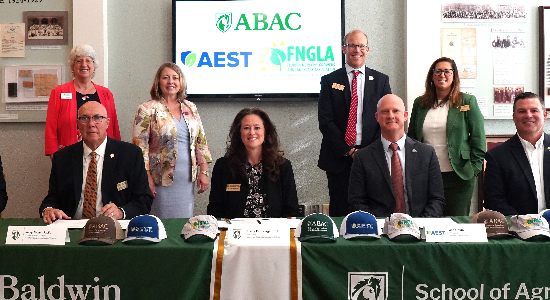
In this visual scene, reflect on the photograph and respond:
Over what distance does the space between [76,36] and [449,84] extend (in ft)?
9.35

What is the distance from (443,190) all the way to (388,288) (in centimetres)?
116

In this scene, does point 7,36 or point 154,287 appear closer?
point 154,287

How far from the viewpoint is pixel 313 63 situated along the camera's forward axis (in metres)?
4.50

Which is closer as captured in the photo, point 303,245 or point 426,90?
point 303,245

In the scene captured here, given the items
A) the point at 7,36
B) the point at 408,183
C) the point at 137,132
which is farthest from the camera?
the point at 7,36

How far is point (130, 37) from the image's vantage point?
4.49 metres

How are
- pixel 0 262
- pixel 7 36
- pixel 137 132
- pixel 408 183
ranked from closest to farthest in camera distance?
pixel 0 262
pixel 408 183
pixel 137 132
pixel 7 36

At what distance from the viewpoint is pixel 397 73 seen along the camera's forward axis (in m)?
4.59

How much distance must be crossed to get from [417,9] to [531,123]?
1995 millimetres

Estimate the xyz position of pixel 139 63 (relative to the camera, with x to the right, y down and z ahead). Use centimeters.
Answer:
(-111, -71, 450)

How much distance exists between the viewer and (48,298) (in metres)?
1.83

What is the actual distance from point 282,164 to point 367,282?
119cm

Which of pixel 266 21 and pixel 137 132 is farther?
pixel 266 21

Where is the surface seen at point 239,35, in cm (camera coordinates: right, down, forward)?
(-29, -92, 447)

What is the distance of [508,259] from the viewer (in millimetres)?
1907

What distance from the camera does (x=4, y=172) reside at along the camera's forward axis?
4.53m

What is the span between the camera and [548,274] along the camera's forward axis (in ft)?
6.27

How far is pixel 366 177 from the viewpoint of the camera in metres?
2.78

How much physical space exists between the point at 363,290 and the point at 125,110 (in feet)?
10.4

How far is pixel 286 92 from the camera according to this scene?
451 centimetres

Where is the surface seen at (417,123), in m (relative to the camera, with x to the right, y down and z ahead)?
(0.93, -0.17, 3.68)

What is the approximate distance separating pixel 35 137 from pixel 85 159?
207cm
